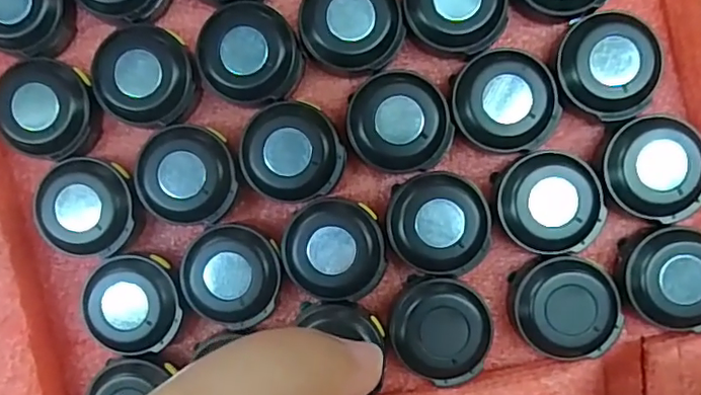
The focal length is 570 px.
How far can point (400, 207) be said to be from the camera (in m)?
0.167

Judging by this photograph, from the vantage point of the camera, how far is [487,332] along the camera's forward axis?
0.167 m

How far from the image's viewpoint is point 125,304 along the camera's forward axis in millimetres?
167

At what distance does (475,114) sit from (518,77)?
1.6 centimetres

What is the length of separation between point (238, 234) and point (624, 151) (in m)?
0.115

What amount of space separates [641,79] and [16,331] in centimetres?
19.5

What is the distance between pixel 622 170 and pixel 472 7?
0.207 feet

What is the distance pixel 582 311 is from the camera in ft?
0.537

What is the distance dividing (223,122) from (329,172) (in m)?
0.039

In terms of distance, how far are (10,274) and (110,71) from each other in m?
0.068

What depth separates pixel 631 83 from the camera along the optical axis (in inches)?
6.46

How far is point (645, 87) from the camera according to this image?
6.51 inches

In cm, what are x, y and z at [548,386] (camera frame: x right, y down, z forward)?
(5.6, 5.3, 16.2)

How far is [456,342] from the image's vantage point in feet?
0.540

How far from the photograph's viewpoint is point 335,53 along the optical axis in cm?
16.7

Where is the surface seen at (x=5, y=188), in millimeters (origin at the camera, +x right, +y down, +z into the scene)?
(-107, -3, 173)

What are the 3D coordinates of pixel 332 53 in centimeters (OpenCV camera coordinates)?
(-0.5, -4.2, 16.7)

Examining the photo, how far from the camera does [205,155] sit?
0.168 m
